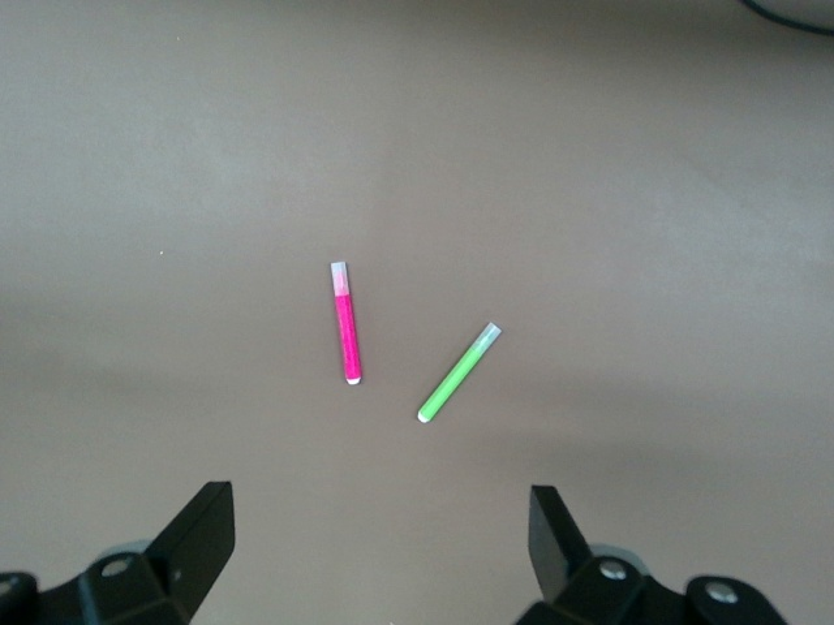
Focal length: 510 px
1. The magenta-pink pen seen at column 336, row 267 is fixed in place; which horizontal direction should the light green pen seen at column 490, row 332 be shifted to reach it?
left
2. moving the gripper 100 cm forward: do the fingertips end up past the magenta-pink pen seen at column 336, row 267? Yes or no?
yes
3. Does the gripper undershoot the light green pen seen at column 490, row 332 with its fingertips when it advances 80 cm in its pointing direction? Yes or no?
no
